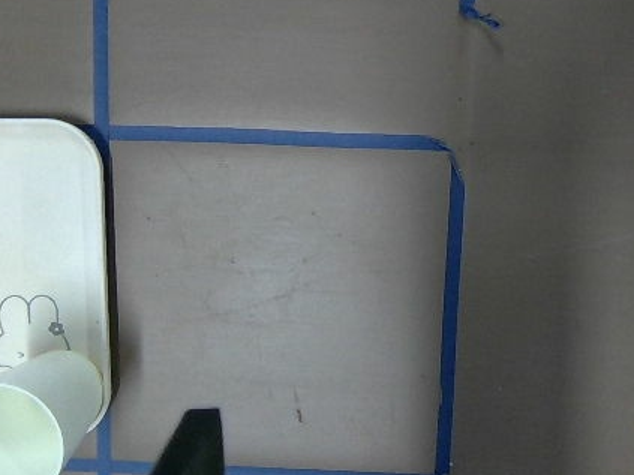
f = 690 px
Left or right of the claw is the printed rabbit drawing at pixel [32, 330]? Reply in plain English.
Easy: left.
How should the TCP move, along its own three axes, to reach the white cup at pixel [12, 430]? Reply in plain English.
I'd say 26.6 centimetres to the left, 15.0 centimetres down and 28.8 centimetres forward.
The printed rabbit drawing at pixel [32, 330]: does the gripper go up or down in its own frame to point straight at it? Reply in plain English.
In the gripper's frame, pointing straight at the printed rabbit drawing at pixel [32, 330] requires the gripper to move down.
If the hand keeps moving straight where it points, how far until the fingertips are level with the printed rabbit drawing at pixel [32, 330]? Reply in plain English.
Still 31.6 centimetres.
